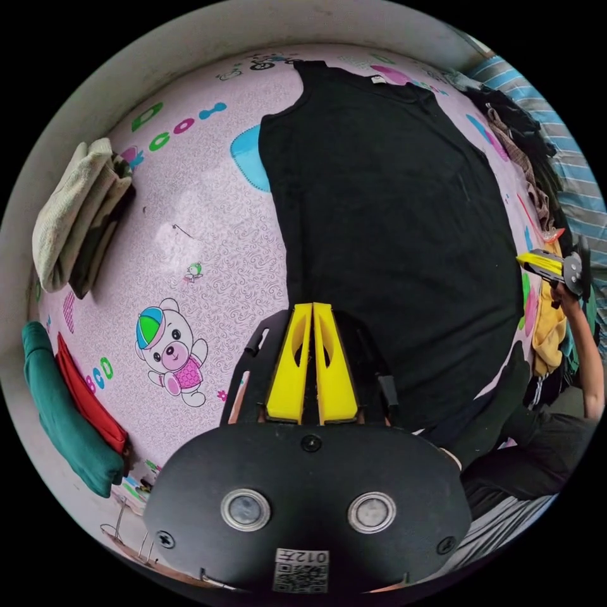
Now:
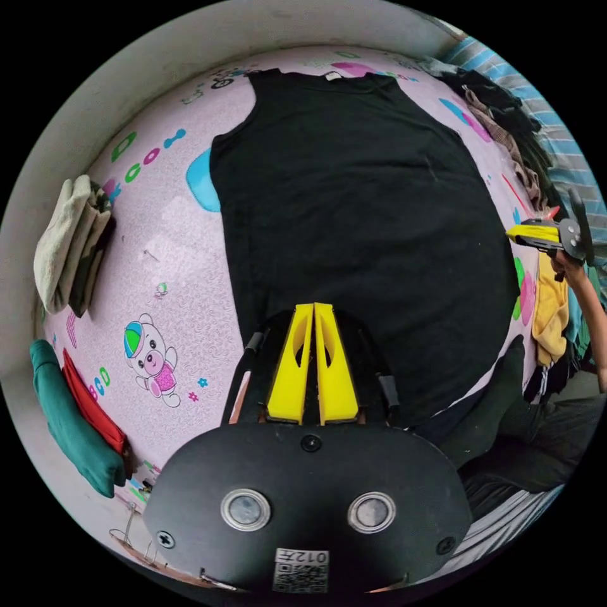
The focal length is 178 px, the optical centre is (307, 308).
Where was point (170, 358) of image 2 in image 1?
[198, 351]
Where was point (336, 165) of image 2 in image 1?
[390, 171]
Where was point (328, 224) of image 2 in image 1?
[384, 226]
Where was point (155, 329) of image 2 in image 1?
[181, 317]
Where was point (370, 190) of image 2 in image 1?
[418, 200]
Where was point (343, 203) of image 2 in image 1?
[396, 208]
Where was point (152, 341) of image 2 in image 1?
[175, 330]
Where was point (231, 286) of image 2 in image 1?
[284, 275]
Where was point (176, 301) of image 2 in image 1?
[213, 286]
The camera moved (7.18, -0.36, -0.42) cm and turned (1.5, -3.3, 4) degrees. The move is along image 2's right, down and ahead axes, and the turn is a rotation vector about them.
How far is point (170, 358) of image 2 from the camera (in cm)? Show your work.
Same point in image 1: (198, 351)
Lens distortion: too large to triangulate
Estimated depth ≈ 19.7 cm
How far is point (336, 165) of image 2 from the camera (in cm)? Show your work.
Same point in image 1: (390, 171)
Lens distortion: too large to triangulate
Estimated depth ≈ 18.4 cm
